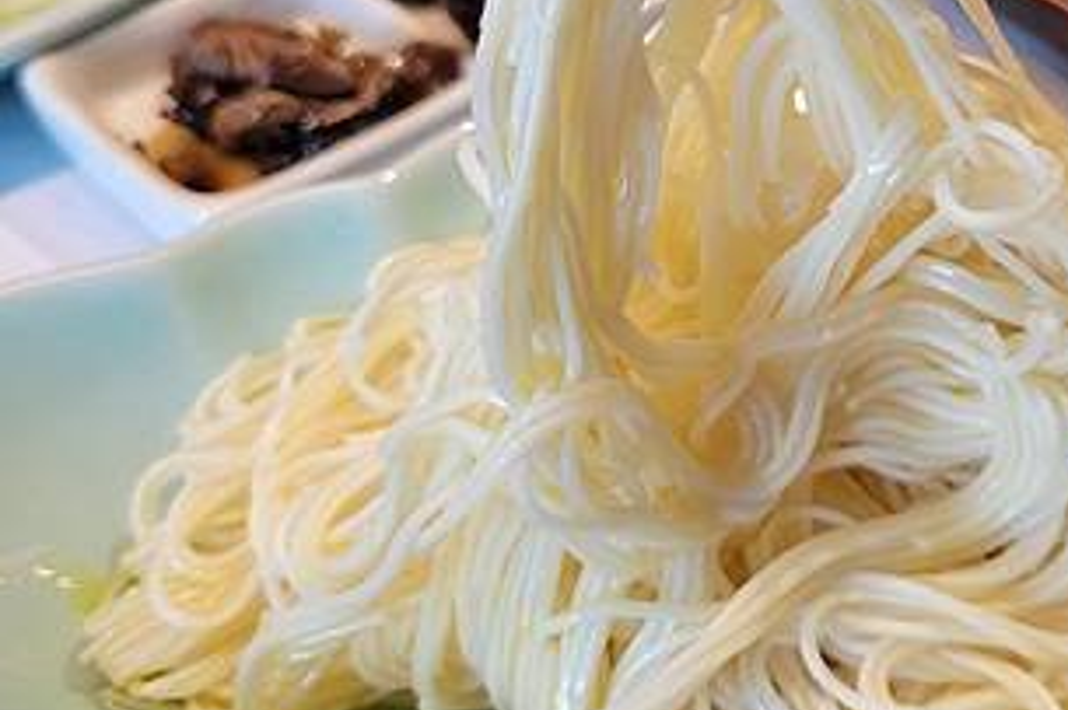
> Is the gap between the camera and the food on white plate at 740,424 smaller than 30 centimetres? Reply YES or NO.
NO
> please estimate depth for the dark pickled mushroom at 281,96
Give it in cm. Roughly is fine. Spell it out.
Fifty-five centimetres
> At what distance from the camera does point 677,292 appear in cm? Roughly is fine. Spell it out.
Forty-seven centimetres
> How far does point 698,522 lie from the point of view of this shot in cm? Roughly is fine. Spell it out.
Forty-four centimetres
